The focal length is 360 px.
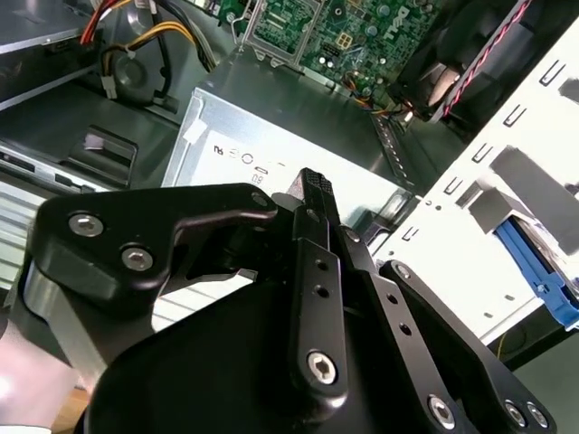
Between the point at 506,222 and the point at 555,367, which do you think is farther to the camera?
the point at 555,367

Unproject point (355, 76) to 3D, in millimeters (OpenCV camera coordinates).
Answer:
(59, -121, 309)

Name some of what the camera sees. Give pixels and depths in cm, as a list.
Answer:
- disk [540,276]: 30.1 cm

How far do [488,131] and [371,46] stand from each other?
158 millimetres

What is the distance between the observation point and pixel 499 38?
0.514 feet

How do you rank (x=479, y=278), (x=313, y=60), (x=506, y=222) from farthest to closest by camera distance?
(x=479, y=278) → (x=506, y=222) → (x=313, y=60)

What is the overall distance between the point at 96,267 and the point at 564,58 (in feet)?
0.65

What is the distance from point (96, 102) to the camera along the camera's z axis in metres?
0.32

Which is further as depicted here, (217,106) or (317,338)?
(217,106)

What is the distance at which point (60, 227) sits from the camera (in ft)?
0.23

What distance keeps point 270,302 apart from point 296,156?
0.13 metres

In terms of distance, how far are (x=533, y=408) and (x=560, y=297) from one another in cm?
24.9

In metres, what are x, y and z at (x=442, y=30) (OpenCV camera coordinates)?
(0.104, -0.125, 0.238)

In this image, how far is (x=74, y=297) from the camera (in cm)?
7.0

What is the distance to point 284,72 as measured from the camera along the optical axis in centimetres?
29.1

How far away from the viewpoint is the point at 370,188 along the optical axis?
215 millimetres

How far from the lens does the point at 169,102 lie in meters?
0.34

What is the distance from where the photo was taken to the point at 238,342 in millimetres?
71
